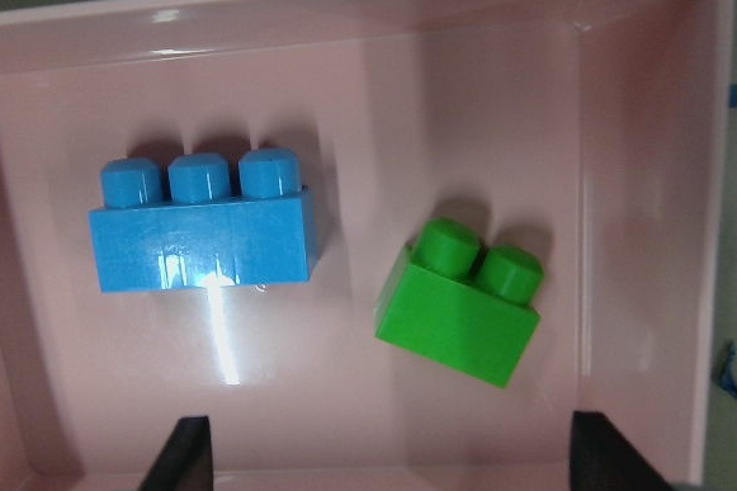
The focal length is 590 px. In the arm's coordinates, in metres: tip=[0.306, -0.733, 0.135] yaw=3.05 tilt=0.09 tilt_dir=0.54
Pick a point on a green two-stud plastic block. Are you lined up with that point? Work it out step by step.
Green two-stud plastic block: at (456, 308)
Going straight down, the gripper lands at: (390, 313)
Offset right in the image ≈ 0.028 m
Offset up in the image ≈ 0.002 m
Image right, in the arm's axes = (cos(yaw), sin(yaw)) = (cos(3.05), sin(3.05)) = (-0.996, 0.091)
Image up, in the arm's axes = (-sin(yaw), cos(yaw)) = (-0.091, -0.996)
Move = offset right * image right + offset up * image up = 0.028 * (-0.996, 0.091) + 0.002 * (-0.091, -0.996) = (-0.028, 0.001) m
Goal = tip + move = (0.306, -0.733) + (-0.028, 0.001) = (0.278, -0.732) m
Length of the move = sqrt((-0.028)^2 + 0.001^2) = 0.028 m
Lined up (within 0.02 m)? 0.028 >= 0.02, so no
